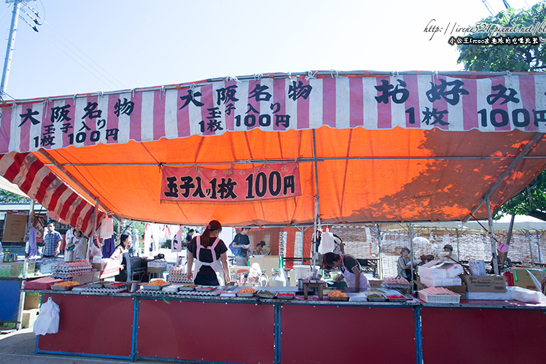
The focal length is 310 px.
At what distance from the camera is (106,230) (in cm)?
759

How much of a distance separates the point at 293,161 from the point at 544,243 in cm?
1890

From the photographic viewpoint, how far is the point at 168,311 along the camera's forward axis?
186 inches

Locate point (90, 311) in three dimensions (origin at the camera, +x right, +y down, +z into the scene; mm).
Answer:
(-2865, 2033, 4924)

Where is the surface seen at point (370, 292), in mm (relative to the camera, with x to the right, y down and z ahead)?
(1504, 1693, 4793)

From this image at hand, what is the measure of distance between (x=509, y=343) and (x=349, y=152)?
140 inches

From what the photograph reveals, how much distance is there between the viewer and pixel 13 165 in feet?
19.2

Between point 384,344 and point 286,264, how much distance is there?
1248 centimetres

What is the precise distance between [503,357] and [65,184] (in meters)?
8.46

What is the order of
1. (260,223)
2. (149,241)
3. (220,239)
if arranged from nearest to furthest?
(220,239)
(260,223)
(149,241)

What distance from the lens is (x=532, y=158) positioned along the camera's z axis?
5.16m

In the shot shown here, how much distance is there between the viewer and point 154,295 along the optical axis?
4.77m

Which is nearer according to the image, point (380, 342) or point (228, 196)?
point (380, 342)

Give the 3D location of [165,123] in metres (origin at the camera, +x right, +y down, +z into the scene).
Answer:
(-1.50, -0.81, 4.40)

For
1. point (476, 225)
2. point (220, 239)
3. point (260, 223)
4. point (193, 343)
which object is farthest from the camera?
point (476, 225)

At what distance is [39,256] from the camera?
574 inches

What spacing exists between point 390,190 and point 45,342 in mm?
6630

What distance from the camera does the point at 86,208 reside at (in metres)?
7.49

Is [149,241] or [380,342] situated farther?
[149,241]

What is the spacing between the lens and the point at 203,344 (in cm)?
454

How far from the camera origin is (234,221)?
25.4 ft

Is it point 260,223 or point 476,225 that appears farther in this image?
point 476,225

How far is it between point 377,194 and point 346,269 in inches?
83.8
